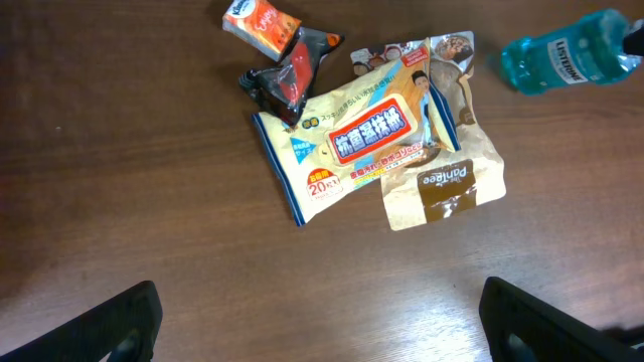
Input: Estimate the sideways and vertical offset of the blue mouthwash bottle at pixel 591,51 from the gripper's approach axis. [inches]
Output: Right 10.9 inches / up 1.8 inches
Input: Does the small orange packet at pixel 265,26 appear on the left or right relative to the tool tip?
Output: Left
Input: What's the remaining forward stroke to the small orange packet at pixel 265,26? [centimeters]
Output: 32.7 centimeters
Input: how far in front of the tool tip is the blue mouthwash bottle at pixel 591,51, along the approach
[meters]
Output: 0.287 meters
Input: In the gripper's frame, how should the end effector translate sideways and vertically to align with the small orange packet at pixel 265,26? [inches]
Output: Left 2.5 inches / up 2.7 inches
